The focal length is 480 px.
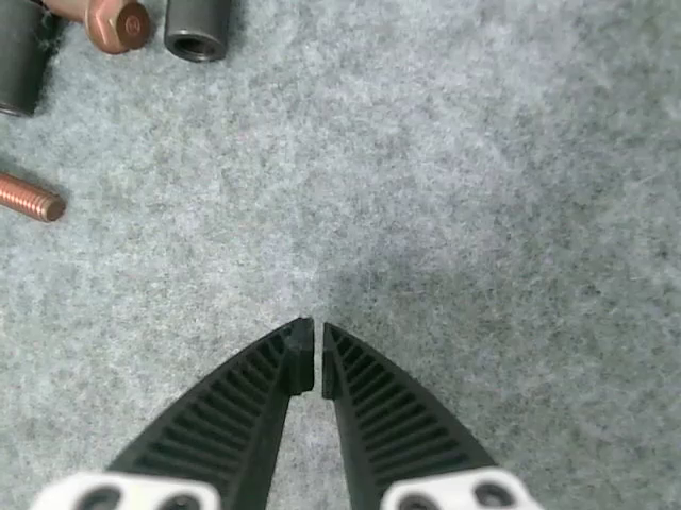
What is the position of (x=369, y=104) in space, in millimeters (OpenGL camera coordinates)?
(6, 45, -142)

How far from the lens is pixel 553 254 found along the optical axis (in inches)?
5.16

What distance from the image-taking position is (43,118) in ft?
0.520

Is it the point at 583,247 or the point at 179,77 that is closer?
the point at 583,247

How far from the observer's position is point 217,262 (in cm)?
14.6

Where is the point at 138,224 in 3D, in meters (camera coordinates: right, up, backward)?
(-0.066, 0.010, -0.151)

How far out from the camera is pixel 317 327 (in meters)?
0.140

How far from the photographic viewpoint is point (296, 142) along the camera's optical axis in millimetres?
145

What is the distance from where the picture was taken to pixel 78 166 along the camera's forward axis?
0.155 meters

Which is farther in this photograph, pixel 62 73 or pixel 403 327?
pixel 62 73

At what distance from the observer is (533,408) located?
0.129 m

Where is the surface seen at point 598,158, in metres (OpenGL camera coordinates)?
(0.067, 0.026, -0.131)

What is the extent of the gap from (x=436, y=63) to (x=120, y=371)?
13.2cm

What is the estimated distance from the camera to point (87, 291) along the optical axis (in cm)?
15.1

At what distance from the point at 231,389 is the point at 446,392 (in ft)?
0.202

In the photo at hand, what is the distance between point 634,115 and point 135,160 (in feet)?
0.482

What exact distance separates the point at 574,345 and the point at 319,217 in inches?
3.09

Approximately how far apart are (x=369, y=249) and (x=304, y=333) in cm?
3.3

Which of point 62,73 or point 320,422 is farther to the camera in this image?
point 62,73

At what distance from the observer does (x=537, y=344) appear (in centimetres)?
13.0

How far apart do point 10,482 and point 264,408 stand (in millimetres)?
114
